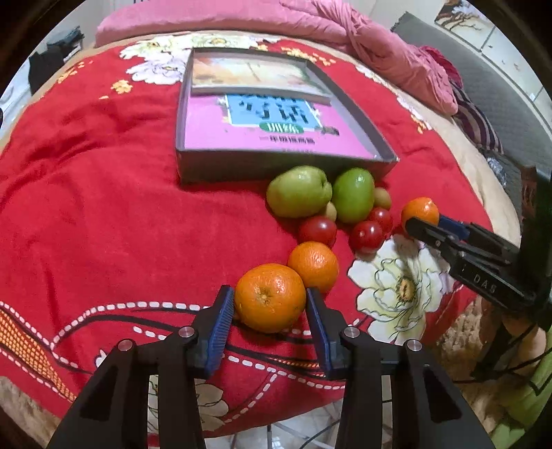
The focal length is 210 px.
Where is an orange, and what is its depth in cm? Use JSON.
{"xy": [269, 295], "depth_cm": 10.6}
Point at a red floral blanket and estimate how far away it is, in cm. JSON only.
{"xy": [110, 253], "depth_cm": 11.7}
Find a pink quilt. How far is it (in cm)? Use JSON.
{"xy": [424, 83], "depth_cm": 47.1}
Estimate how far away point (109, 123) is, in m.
0.17
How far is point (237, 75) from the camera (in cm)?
24.1
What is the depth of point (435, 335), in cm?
17.2
